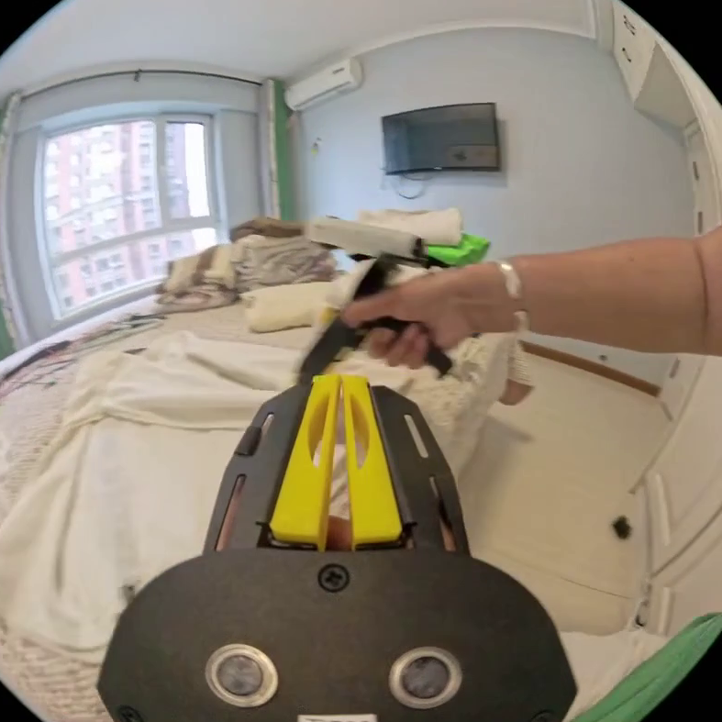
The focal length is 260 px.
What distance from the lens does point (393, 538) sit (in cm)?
5.8

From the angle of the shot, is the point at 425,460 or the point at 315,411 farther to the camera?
the point at 315,411

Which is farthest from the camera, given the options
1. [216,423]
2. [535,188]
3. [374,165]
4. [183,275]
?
[374,165]

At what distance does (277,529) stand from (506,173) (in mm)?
2497

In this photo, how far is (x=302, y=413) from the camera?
97mm

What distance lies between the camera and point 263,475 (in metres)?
0.070

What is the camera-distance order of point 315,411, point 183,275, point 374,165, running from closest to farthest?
point 315,411 < point 183,275 < point 374,165

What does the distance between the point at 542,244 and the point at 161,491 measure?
2.501 metres

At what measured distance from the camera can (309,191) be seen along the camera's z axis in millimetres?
2763

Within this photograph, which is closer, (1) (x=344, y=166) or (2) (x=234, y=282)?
(2) (x=234, y=282)

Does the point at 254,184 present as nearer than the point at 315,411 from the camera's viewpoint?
No

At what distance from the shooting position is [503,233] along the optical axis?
6.071 feet

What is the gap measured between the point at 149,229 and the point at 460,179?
312.4cm

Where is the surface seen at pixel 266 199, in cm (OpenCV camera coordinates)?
(-111.9, -198.8, 270.9)

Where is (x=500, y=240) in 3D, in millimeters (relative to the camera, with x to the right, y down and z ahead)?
(1173, -1011, 1892)

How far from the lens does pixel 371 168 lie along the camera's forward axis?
2.247m

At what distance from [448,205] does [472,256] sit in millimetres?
1720

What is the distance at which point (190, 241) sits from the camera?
244.9 centimetres

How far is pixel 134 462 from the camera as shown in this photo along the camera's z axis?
27.4 cm

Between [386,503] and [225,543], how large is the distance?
0.046 m

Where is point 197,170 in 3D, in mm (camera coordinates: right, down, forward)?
(-1865, -2288, 2206)

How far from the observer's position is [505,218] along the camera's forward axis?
178.2 cm

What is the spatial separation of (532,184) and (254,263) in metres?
2.114
